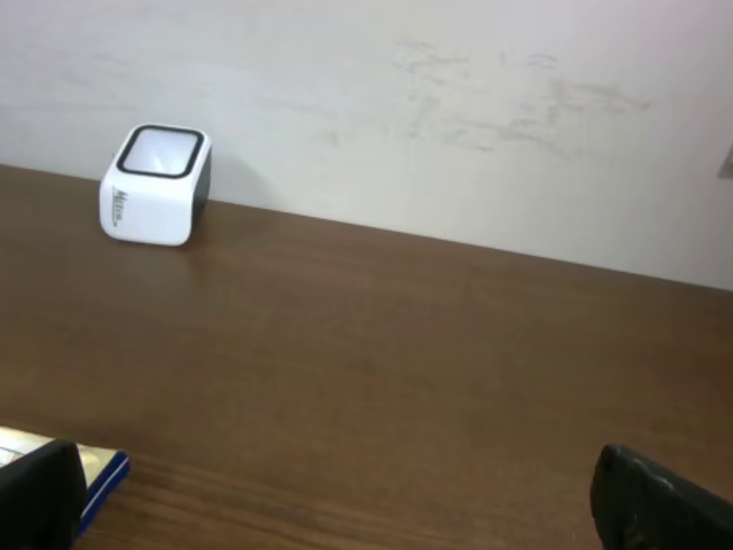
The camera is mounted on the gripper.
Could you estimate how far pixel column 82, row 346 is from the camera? 36 centimeters.
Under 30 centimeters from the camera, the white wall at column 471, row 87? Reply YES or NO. NO.
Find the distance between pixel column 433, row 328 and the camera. 46 centimeters.
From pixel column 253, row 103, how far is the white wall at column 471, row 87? 24 centimeters.
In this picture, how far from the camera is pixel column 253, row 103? 58 centimeters.
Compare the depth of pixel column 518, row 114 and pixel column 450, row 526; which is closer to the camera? Pixel column 450, row 526.
